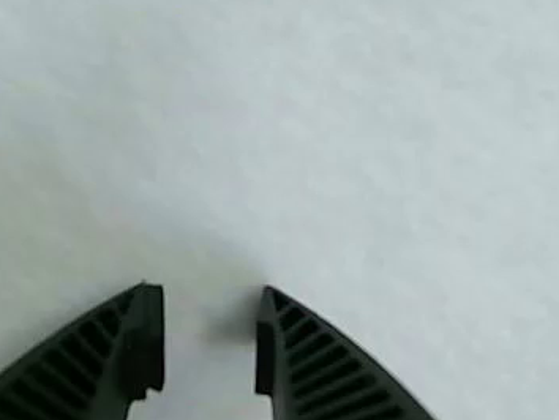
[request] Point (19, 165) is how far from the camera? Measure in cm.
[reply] ~12.9 cm
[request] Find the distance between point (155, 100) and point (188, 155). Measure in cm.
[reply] ~1.2 cm
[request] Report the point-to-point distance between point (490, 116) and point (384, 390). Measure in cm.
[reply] ~6.2 cm
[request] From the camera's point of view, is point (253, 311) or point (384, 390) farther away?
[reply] Point (253, 311)
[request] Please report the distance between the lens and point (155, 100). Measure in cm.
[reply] ~13.0 cm
